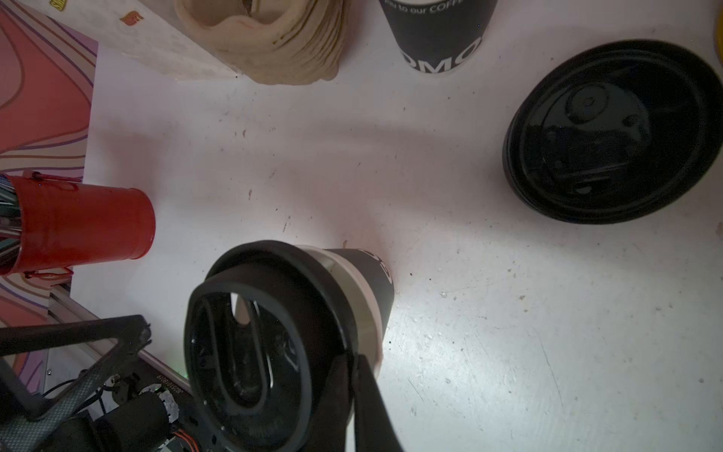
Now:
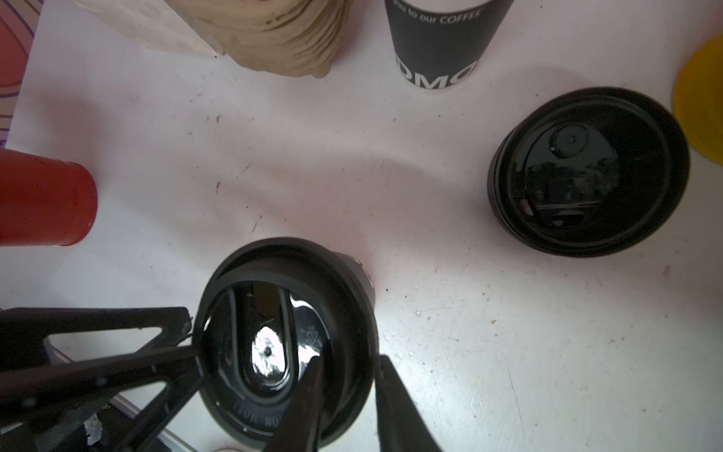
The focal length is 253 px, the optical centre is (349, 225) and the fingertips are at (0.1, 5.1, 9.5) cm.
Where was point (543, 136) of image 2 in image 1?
[557, 103]
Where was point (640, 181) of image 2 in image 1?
[673, 134]
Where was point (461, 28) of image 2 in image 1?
[453, 12]
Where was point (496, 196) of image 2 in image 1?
[511, 172]
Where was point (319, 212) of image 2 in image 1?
[341, 207]
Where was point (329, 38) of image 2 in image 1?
[332, 43]
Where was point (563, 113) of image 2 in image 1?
[576, 76]
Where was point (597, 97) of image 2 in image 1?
[613, 53]
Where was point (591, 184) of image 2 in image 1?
[617, 145]
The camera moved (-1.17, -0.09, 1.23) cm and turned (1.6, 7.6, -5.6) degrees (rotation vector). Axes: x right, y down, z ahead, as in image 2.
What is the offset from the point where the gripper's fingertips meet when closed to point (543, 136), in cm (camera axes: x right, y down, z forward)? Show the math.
In image 1: (557, 103)
Lens distortion: small
Without the rotation = (557, 103) rotated by (-1.6, -7.6, 5.6) degrees = (513, 139)
Shift in x = 513 − 543 = -30 px
Pixels from centre = 513 − 349 = 164 px
Depth = (focal length × move right − pixels from centre × move ahead) / shift = (253 × (-1.17) − 164 × 1.23) / (-30) = (-296.01 − 201.72) / (-30) = -497.73 / (-30) = 16.6 cm
Right of the camera ≈ 12.8 cm
Down from the camera ≈ -5.4 cm
From the fingertips = (right, down, depth) − fingertips = (12.8, -5.4, 16.6) − (0.1, 5.1, 9.5) = (12.7, -10.5, 7.1) cm
Between the fingers? no
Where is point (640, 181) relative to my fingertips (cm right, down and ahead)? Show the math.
In image 1: (673, 134)
Lens distortion: small
Without the rotation = (673, 134) rotated by (-1.6, -7.6, 5.6) degrees = (601, 180)
Shift in x = 601 − 640 = -39 px
Pixels from centre = 601 − 349 = 252 px
Depth = (focal length × move right − pixels from centre × move ahead) / shift = (253 × (-1.17) − 252 × 1.23) / (-39) = (-296.01 − 309.96) / (-39) = -605.97 / (-39) = 15.5 cm
Right of the camera ≈ 17.9 cm
Down from the camera ≈ -2.5 cm
From the fingertips = (right, down, depth) − fingertips = (17.9, -2.5, 15.5) − (0.1, 5.1, 9.5) = (17.8, -7.6, 6.0) cm
Between the fingers? no
